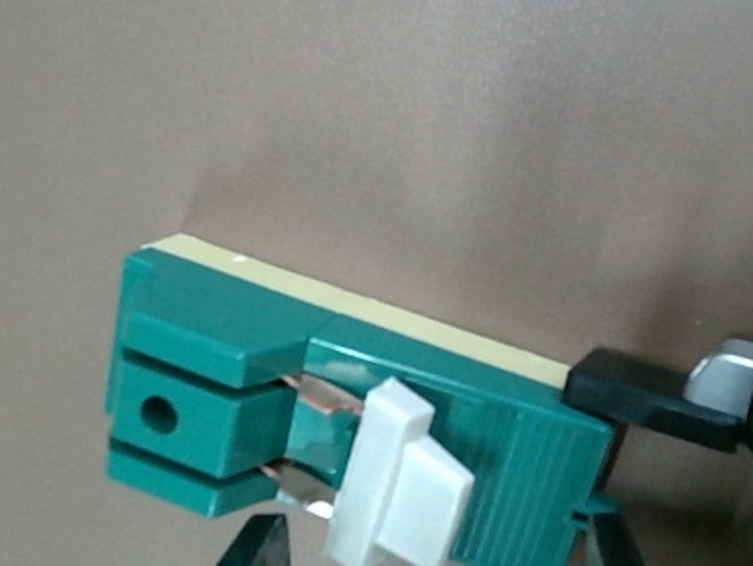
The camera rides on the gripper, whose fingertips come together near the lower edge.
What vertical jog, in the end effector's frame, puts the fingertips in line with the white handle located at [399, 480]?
2.1 cm up relative to the gripper axis.

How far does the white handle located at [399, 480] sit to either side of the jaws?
0.6 cm left, approximately.

